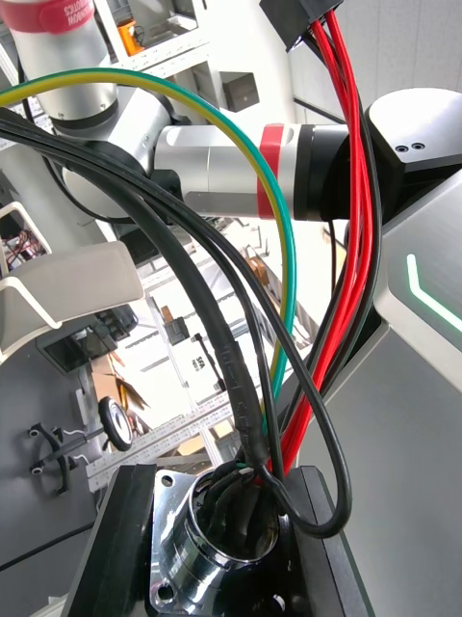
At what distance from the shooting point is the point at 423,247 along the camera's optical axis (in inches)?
8.21

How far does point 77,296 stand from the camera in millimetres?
1303

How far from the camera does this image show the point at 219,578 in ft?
0.253

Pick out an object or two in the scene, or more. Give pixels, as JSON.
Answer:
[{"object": "socket", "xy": [227, 546]}]

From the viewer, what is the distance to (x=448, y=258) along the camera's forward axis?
19.7cm

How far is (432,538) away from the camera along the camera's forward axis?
0.480ft

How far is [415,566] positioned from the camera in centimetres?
14.5

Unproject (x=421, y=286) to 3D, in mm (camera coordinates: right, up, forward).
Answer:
(98, 10, 191)

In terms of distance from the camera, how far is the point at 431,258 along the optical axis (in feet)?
0.659

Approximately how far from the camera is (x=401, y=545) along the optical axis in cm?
15.1
